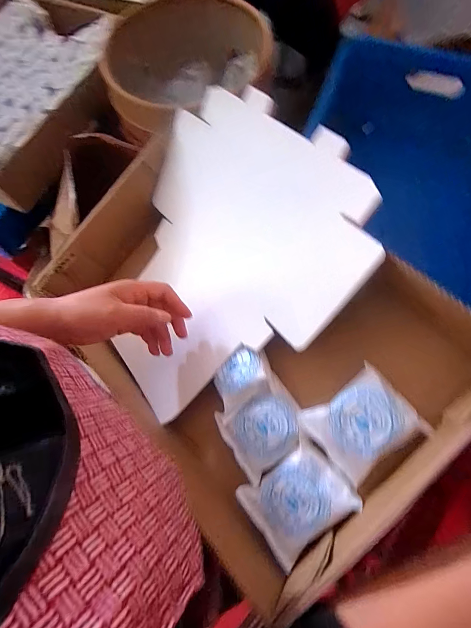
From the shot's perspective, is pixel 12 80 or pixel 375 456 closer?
pixel 375 456

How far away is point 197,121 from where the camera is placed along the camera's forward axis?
15.13 inches

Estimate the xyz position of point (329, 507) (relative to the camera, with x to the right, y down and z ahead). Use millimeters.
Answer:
(90, 186, 318)

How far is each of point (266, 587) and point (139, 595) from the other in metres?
0.23

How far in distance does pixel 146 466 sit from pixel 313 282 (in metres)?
0.23

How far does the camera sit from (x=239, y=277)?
0.43 meters

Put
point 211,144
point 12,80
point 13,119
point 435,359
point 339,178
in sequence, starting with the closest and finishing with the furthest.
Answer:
1. point 339,178
2. point 435,359
3. point 211,144
4. point 13,119
5. point 12,80

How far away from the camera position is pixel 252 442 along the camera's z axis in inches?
13.76

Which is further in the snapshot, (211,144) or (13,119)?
(13,119)

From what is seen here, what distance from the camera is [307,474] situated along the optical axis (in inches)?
12.87

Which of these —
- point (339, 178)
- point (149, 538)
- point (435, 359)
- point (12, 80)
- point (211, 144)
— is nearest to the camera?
point (149, 538)

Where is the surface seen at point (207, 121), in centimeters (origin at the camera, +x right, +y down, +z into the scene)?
(-3.2, -22.2, 38.1)

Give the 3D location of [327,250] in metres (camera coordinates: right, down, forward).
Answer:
(0.092, -0.064, 0.331)

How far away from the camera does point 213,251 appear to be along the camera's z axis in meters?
0.44

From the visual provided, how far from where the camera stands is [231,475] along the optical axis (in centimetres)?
39.0

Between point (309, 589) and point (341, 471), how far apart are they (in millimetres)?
100

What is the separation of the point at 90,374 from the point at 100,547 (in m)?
0.12

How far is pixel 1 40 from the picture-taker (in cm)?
69.6

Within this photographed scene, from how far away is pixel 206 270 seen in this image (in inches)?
17.54

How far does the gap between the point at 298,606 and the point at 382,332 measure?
0.26m

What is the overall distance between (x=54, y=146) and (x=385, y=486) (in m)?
0.71

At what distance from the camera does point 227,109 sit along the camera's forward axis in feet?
1.19

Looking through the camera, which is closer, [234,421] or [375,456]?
[375,456]
